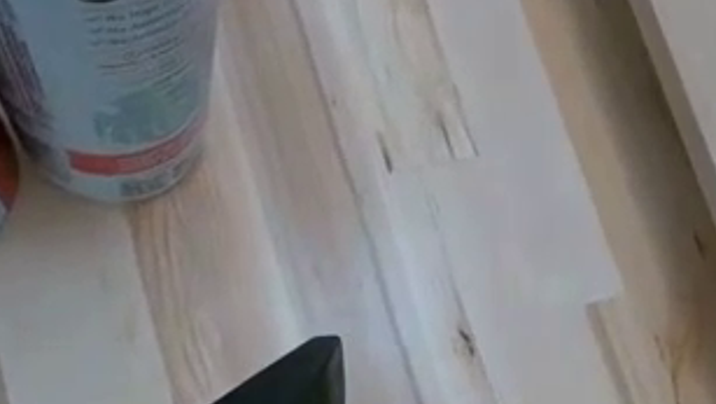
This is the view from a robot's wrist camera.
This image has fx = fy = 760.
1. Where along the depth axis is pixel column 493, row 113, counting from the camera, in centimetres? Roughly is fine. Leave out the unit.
31
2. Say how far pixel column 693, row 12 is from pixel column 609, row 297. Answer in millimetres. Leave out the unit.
121
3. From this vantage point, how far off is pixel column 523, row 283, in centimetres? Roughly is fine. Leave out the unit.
29
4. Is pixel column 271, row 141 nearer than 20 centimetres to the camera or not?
No.
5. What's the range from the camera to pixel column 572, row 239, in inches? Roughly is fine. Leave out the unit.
12
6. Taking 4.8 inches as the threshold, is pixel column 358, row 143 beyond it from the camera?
Yes.
